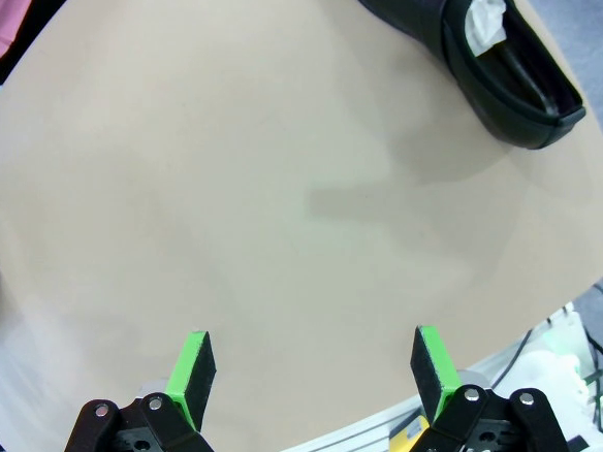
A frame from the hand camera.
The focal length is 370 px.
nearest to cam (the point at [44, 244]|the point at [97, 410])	point at [97, 410]
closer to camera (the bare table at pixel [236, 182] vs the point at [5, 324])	bare table at pixel [236, 182]
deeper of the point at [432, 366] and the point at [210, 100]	point at [210, 100]
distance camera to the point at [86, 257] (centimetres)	38.4
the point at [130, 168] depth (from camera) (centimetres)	35.2
